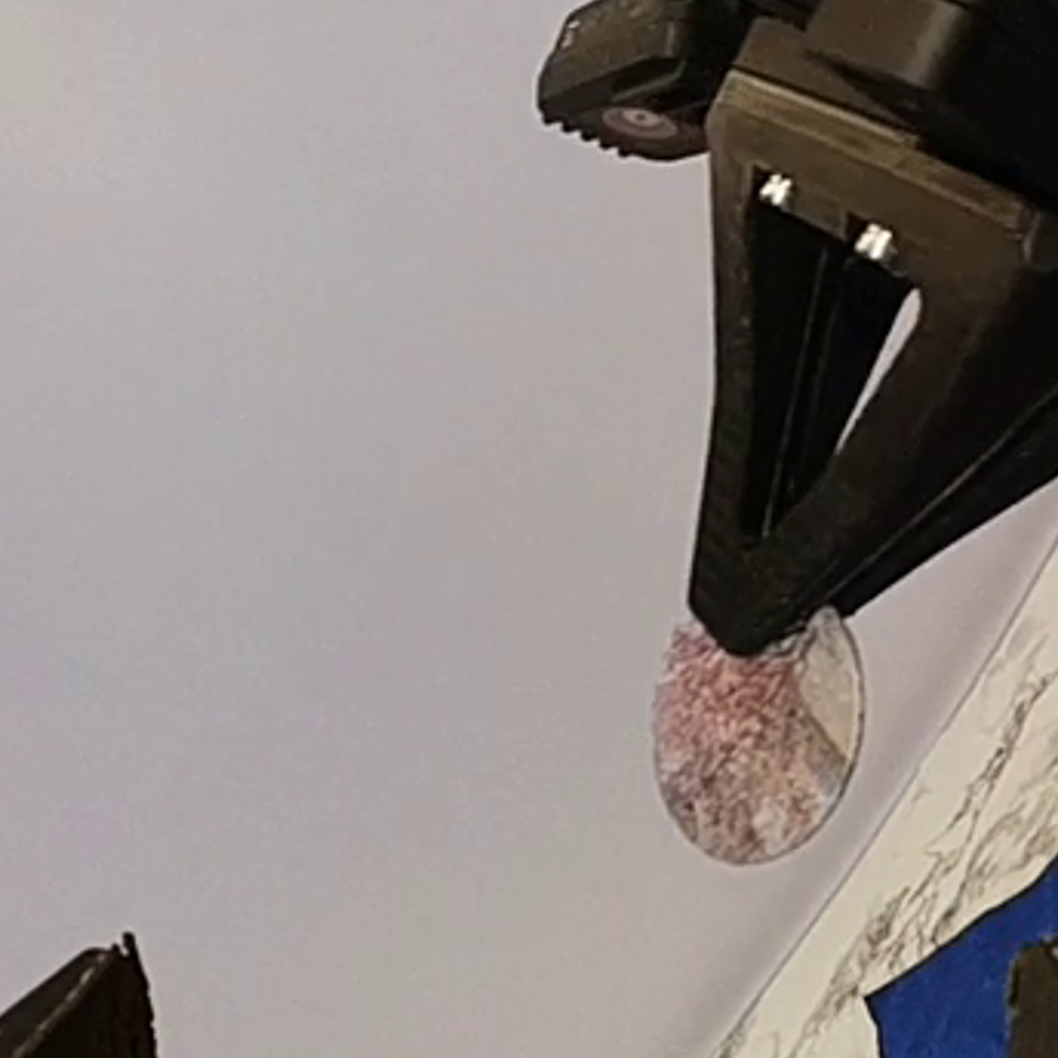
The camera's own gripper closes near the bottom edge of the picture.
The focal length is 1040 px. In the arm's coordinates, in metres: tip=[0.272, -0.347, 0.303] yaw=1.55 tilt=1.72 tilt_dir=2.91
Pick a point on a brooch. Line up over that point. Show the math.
Brooch: at (764, 745)
Spot straight below the gripper: right of the image
Error right in the image ~ 0.020 m (as if seen from straight overhead; perspective puts the point's pixel left of the landing spot)
Error up in the image ~ 0.050 m
Image right, in the arm's axes = (cos(yaw), sin(yaw)) = (cos(1.55), sin(1.55)) = (0.021, 1.000)
Image up, in the arm's axes = (-sin(yaw), cos(yaw)) = (-1.000, 0.021)
Move = error right * image right + error up * image up = 0.020 * (0.021, 1.000) + 0.050 * (-1.000, 0.021) = (-0.050, 0.021) m
Goal = tip + move = (0.272, -0.347) + (-0.050, 0.021) = (0.222, -0.326) m
Distance to move = sqrt((-0.050)**2 + 0.021**2) = 0.054 m
Already lined up (within 0.02 m)? 0.054 >= 0.02, so no
